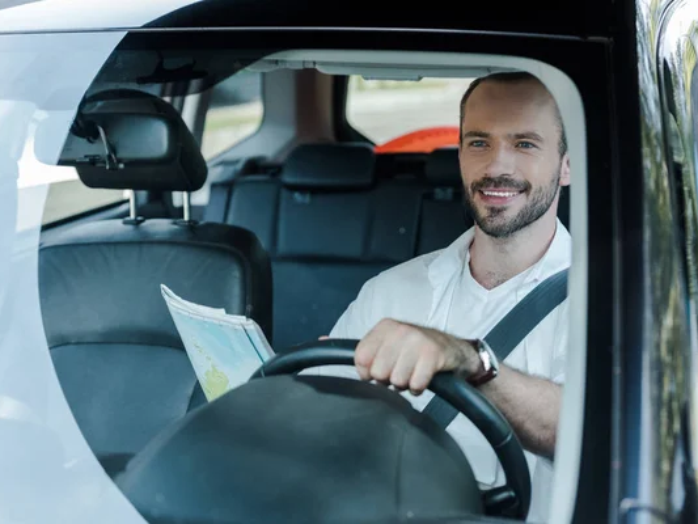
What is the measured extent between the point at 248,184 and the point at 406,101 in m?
1.68

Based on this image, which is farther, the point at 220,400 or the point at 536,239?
the point at 536,239

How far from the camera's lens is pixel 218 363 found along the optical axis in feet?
5.21

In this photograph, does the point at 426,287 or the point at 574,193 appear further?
the point at 426,287

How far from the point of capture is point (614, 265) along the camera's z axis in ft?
3.55

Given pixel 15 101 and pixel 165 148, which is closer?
pixel 15 101

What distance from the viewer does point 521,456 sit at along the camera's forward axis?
1.22m

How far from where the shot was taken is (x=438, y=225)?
3.37 m

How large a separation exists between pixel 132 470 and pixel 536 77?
67 cm

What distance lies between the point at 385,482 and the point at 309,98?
3.77m

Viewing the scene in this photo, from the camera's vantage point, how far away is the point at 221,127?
4224mm

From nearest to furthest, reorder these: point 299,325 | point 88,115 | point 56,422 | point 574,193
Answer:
point 574,193, point 56,422, point 88,115, point 299,325

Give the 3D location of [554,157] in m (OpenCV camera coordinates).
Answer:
(0.32, -0.16, 1.57)

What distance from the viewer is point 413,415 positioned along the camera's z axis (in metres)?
1.15

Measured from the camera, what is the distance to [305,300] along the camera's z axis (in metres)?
3.53

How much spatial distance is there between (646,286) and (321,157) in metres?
2.62

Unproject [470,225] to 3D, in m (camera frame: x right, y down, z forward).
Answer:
(0.25, -0.07, 2.02)

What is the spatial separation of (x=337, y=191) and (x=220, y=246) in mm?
1427

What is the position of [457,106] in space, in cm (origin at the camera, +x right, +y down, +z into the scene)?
(25, -36, 228)

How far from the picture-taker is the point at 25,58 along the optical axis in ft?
4.89

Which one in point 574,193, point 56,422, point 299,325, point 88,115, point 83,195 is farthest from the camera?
point 299,325

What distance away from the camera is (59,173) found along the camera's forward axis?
2.05 meters

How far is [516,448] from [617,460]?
219 millimetres
